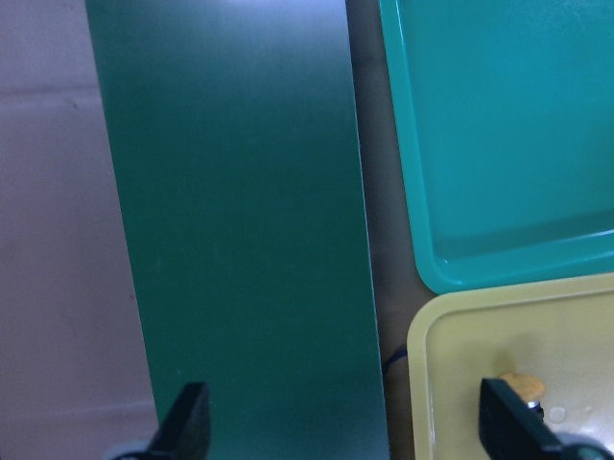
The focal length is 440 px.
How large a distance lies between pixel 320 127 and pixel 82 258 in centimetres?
21.0

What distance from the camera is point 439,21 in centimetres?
32.7

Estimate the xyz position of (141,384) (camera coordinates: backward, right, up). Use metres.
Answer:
(-0.352, -0.136, -0.126)

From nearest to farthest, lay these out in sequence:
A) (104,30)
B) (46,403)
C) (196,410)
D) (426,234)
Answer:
(196,410) → (104,30) → (426,234) → (46,403)

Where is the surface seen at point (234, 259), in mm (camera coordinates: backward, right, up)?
(-272, -48, -20)

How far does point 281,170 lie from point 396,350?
189mm

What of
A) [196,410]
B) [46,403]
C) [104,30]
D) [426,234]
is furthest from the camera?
[46,403]

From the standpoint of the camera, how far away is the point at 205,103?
0.258 m

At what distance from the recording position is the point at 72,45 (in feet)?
1.033

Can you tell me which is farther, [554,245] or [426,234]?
[554,245]

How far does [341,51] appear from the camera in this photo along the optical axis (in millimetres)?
260

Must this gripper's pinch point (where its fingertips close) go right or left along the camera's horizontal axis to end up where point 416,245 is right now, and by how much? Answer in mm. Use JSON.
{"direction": "right", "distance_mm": 66}

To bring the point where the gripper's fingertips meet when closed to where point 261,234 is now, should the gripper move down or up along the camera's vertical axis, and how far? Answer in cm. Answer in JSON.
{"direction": "up", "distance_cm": 5.6}

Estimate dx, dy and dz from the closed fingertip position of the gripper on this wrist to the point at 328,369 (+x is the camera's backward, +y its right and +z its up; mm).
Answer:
(-127, -1, -32)

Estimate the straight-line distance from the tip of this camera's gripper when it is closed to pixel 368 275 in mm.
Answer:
126

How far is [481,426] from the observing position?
145 mm

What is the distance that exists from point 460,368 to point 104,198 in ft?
1.020

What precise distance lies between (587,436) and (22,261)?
0.484 metres

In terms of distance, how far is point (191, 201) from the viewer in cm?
26.5

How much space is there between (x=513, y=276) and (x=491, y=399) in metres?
0.247

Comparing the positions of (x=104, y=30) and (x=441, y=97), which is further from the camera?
(x=441, y=97)

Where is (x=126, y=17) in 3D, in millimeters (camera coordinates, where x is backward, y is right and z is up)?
(-248, -105, 118)

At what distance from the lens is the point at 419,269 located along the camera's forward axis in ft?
1.084

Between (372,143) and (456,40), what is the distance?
3.83 inches

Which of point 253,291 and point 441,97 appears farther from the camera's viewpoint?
point 441,97

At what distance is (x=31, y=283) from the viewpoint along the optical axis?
0.335 m

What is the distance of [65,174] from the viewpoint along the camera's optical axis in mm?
326
